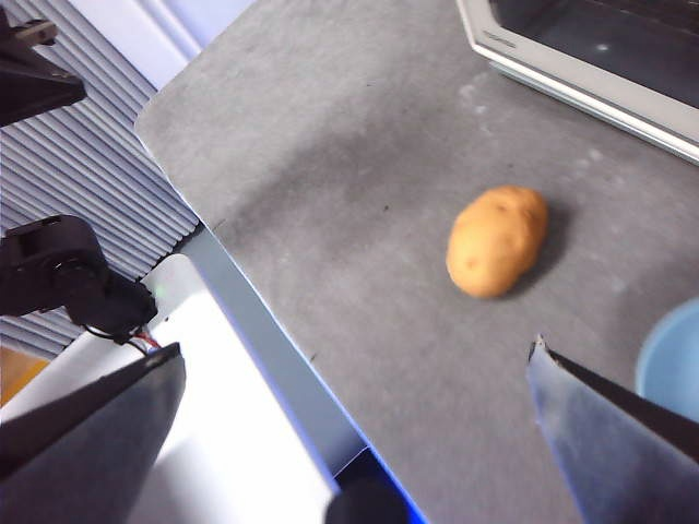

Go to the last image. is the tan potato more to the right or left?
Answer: Right.
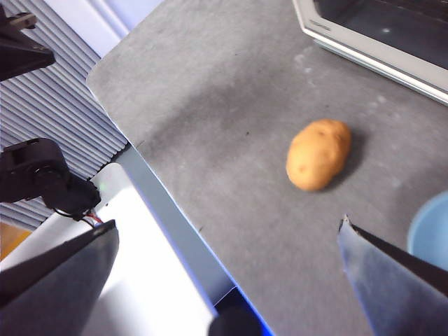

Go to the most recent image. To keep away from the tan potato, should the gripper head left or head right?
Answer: Left.
